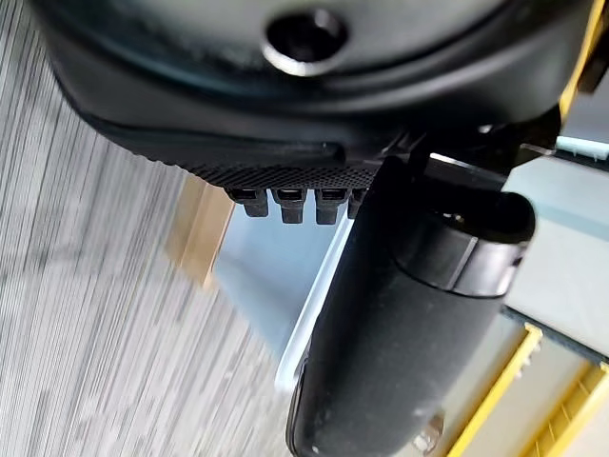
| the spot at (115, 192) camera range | 549 mm |
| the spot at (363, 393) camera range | 71 mm |
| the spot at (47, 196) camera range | 468 mm |
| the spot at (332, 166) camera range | 67 mm |
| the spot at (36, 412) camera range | 614 mm |
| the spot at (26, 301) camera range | 508 mm |
